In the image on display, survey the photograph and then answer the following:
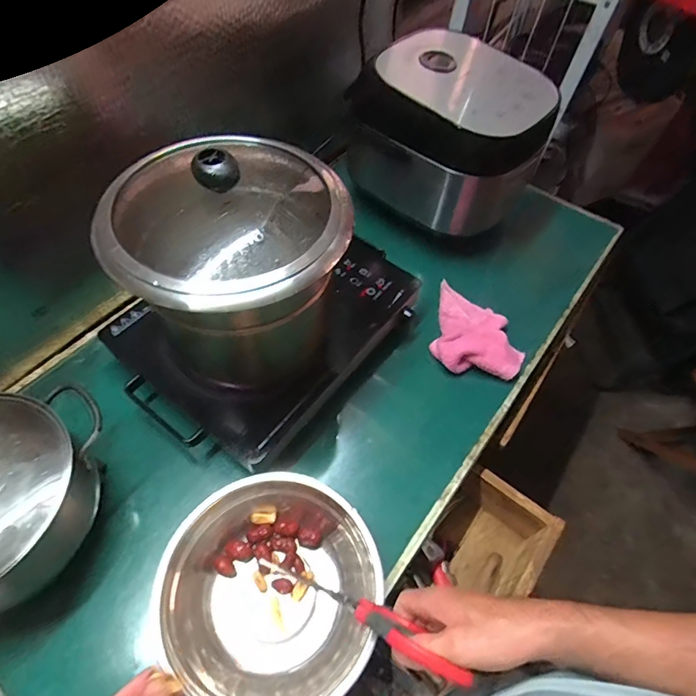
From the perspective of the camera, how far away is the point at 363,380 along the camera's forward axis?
26.54 inches

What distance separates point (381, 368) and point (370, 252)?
0.718 feet

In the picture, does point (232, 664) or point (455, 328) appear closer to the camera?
point (232, 664)

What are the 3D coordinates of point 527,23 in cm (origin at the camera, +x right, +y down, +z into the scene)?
(39.5, -71.4, 99.0)

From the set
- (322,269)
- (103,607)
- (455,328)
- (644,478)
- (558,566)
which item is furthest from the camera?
(644,478)

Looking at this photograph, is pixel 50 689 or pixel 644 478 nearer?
pixel 50 689

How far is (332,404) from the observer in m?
0.655

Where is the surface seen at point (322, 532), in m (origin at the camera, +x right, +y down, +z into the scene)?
(-0.031, 0.227, 0.554)

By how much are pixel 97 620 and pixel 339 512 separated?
0.295 metres

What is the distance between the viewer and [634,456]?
4.941 feet

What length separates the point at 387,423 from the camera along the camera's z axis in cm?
66.9

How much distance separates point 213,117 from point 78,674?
2.644 feet

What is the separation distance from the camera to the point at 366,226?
3.174 feet

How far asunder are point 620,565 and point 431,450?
1.112m

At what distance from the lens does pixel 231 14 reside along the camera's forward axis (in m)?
0.647

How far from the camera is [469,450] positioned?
67.0 centimetres

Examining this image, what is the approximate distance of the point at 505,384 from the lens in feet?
2.344

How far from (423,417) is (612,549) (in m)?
1.094

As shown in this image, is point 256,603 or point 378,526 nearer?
point 256,603

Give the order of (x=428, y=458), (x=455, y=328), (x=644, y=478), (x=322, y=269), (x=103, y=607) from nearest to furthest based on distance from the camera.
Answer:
(x=322, y=269) → (x=103, y=607) → (x=428, y=458) → (x=455, y=328) → (x=644, y=478)

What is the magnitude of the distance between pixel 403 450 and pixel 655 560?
1234 mm

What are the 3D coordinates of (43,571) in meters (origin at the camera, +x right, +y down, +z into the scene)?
(-0.335, 0.246, 0.496)

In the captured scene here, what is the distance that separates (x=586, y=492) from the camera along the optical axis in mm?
1392
